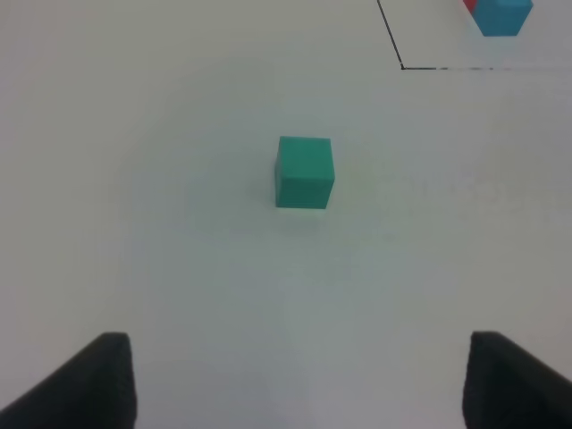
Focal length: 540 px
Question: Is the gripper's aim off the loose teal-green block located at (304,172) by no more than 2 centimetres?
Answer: No

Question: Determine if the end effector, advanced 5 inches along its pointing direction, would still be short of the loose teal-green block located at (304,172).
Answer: Yes

